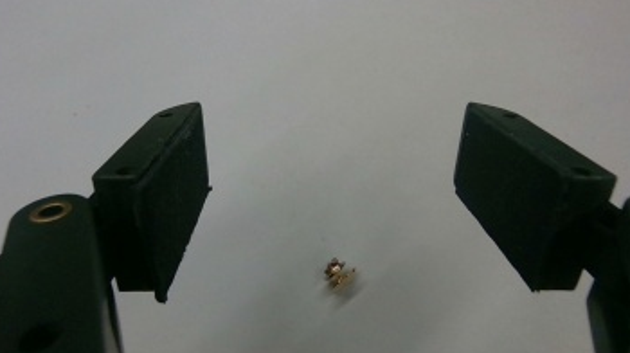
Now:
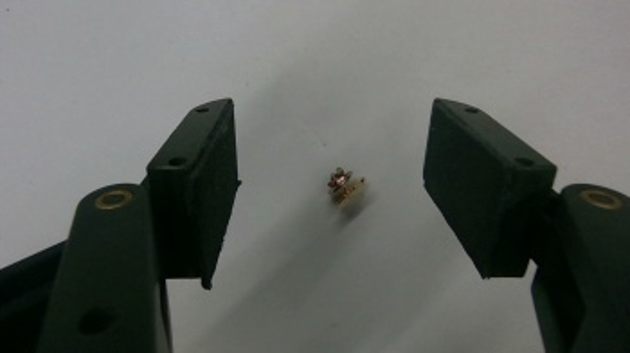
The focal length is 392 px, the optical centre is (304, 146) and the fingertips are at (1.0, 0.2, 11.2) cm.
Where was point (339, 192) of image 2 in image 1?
[333, 278]
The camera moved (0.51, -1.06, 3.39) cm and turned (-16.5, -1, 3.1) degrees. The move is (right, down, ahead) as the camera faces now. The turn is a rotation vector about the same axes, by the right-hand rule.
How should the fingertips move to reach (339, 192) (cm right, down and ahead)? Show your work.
In image 1: (333, 278)
Lens distortion: small
Corrected for the turn = (333, 278) rotated by (16.5, 1, -3.1) degrees = (342, 159)
Shift in y = 159 − 192 = -33 px
Pixels from centre = 159 − 146 = 13 px
Depth = (focal length × move down − pixels from centre × move ahead) ÷ shift = (392 × (-1.06) − 13 × 3.39) ÷ (-33) = (-415.52 − 44.07) ÷ (-33) = -459.59 ÷ (-33) = 13.9 cm
Right of the camera = (x − centre x) × depth ÷ focal length = (339 − 304) × 13.9 ÷ 392 = 1.2 cm
Down from the camera = (y − centre y) × depth ÷ focal length = (192 − 146) × 13.9 ÷ 392 = 1.6 cm
Offset = (right, down, depth) − fingertips = (1.2, 1.6, 13.9) − (1.0, 0.2, 11.2) = (0.2, 1.4, 2.7) cm
Between the fingers? no
